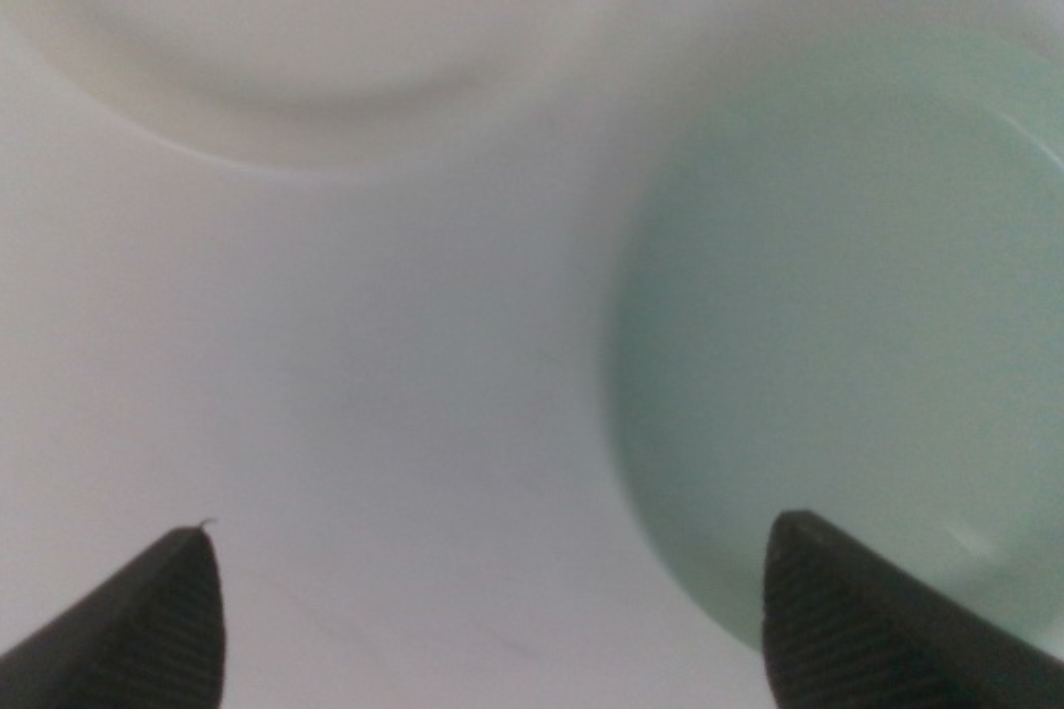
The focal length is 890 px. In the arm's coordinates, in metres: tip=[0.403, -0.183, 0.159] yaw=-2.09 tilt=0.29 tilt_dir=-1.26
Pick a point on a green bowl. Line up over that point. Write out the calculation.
Green bowl: pixel (862, 337)
Where the gripper would land: (390, 399)
Gap right in the image ≈ 0.140 m
Gap up in the image ≈ 0.010 m
Image right, in the arm's axes = (cos(yaw), sin(yaw)) = (cos(-2.09), sin(-2.09)) = (-0.496, -0.868)
Image up, in the arm's axes = (-sin(yaw), cos(yaw)) = (0.868, -0.496)
Move = gap right * image right + gap up * image up = 0.140 * (-0.496, -0.868) + 0.010 * (0.868, -0.496) = (-0.061, -0.126) m
New position = tip + move = (0.403, -0.183) + (-0.061, -0.126) = (0.342, -0.309) m
Distance to move = sqrt((-0.061)^2 + (-0.126)^2) = 0.140 m
Already lined up (within 0.02 m)? 0.140 >= 0.02, so no
